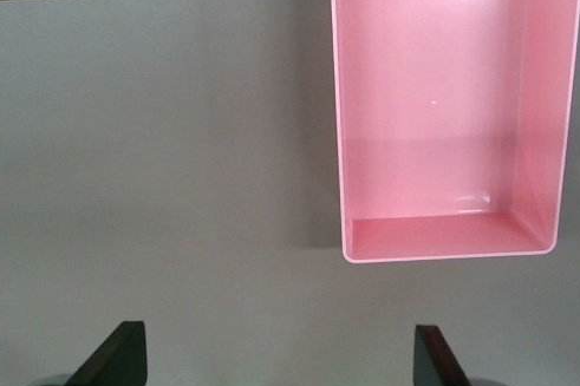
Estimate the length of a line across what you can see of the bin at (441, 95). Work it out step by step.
Actual size ~ 25.6 cm
Edge pixels: (337, 110), (570, 99)
Apparent size = sqrt((570 - 337)**2 + (110 - 99)**2) = 233 px
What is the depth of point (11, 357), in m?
0.684
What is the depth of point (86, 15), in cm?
54.2
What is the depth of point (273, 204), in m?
0.609
